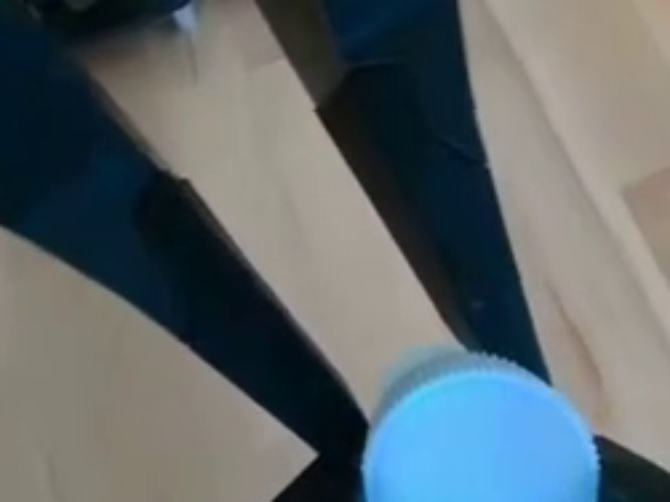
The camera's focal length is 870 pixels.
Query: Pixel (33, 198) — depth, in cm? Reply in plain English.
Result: Along the camera's viewing axis, pixel (33, 198) is 10.2 centimeters out.
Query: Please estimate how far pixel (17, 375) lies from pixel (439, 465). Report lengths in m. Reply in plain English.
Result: Straight-line distance, pixel (17, 375) to pixel (439, 465): 0.357 meters.
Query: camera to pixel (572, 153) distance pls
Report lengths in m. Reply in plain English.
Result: From the lens, pixel (572, 153) is about 0.400 meters away.
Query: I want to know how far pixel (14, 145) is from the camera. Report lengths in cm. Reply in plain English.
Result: Pixel (14, 145) has a depth from the camera of 9.9 centimeters.
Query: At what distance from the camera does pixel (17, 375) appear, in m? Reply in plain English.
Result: The distance between the lens and pixel (17, 375) is 0.406 meters.
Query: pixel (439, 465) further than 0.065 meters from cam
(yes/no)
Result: Yes.
